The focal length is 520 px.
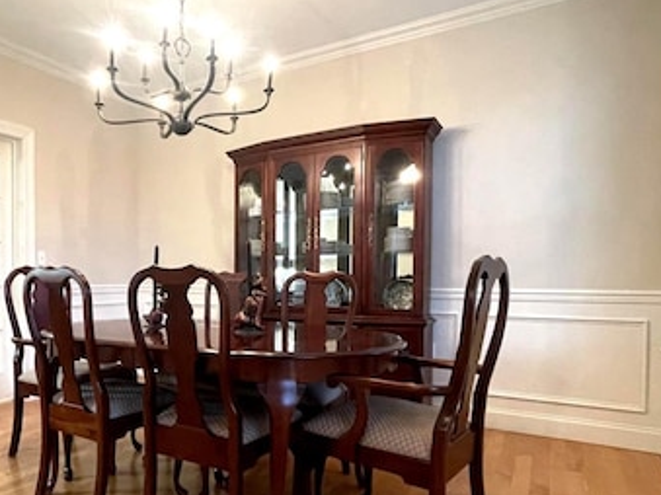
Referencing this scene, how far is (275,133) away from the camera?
410cm

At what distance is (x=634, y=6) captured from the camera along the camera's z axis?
336cm

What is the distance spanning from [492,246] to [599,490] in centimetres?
147

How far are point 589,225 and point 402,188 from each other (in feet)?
3.39

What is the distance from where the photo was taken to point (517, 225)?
3503 mm

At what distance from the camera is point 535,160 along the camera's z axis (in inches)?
137

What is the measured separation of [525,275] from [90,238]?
126 inches

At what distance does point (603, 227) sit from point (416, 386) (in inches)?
86.0

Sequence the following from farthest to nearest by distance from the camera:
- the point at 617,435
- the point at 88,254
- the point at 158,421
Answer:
1. the point at 88,254
2. the point at 617,435
3. the point at 158,421

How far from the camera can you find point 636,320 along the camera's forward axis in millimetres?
3260

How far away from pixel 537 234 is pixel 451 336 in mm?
780

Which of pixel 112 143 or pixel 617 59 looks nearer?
pixel 617 59

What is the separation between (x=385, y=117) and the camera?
12.6 feet

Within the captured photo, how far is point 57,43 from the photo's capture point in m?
3.48

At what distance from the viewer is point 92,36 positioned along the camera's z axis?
344cm

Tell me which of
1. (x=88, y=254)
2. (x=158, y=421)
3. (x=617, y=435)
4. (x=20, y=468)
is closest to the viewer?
(x=158, y=421)

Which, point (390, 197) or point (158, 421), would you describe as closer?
point (158, 421)

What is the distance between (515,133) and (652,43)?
2.41 feet

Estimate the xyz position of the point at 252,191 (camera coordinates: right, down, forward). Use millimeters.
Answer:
(-621, -410, 3913)

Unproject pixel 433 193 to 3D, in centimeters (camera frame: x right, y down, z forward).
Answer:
(62, -33, 368)

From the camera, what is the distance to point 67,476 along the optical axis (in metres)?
2.15

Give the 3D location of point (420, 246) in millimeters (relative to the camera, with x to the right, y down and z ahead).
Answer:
(497, 9, 3397)
